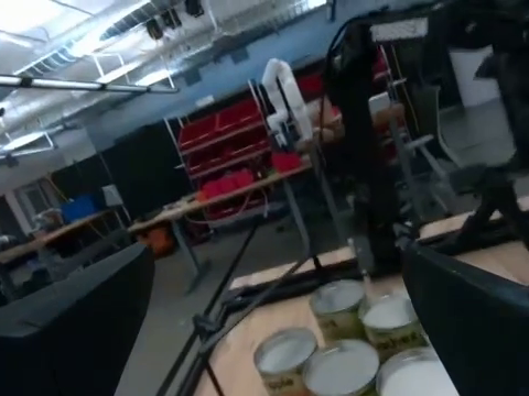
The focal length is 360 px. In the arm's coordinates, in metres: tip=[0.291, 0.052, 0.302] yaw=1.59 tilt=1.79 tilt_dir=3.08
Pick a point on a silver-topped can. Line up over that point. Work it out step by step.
Silver-topped can: at (338, 296)
Going straight down, the gripper lands: below the picture
Offset right in the picture ~ 0.035 m
Offset up in the picture ~ 0.291 m
Picture right, in the arm's axes = (cos(yaw), sin(yaw)) = (cos(1.59), sin(1.59)) = (-0.019, 1.000)
Picture up, in the arm's axes = (-sin(yaw), cos(yaw)) = (-1.000, -0.019)
Move = offset right * picture right + offset up * picture up = 0.035 * (-0.019, 1.000) + 0.291 * (-1.000, -0.019) = (-0.292, 0.029) m
New position = tip + move = (0.291, 0.052) + (-0.292, 0.029) = (-0.001, 0.081) m
Length of the move = sqrt((-0.292)**2 + 0.029**2) = 0.293 m
Lined up before the move (within 0.02 m)? 0.293 >= 0.02, so no
